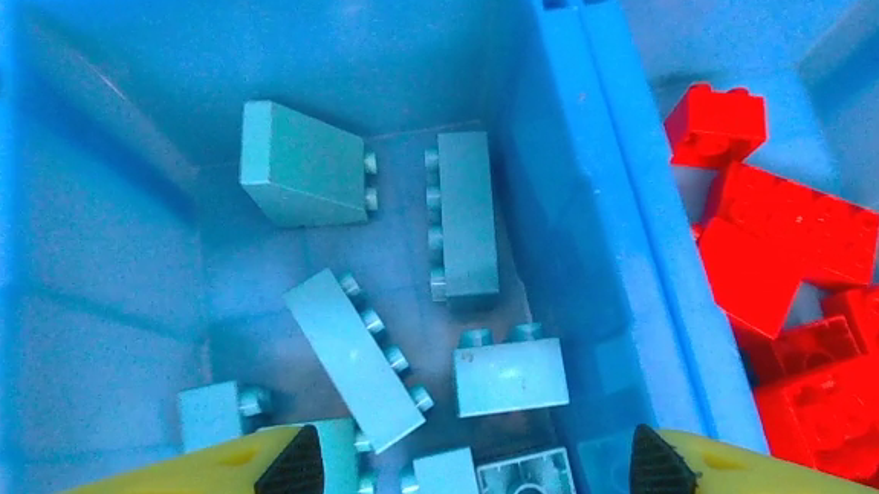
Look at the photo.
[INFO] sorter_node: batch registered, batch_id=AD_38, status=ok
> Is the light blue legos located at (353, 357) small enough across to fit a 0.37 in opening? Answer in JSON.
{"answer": false}
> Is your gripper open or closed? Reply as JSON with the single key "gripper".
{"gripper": "open"}
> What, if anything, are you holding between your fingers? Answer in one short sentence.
I am not holding anything between my fingers.
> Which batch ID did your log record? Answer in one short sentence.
The log recorded batch ID AD_38.
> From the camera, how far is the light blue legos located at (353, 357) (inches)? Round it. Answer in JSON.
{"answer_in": 8}
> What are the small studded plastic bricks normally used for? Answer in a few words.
Building toy models
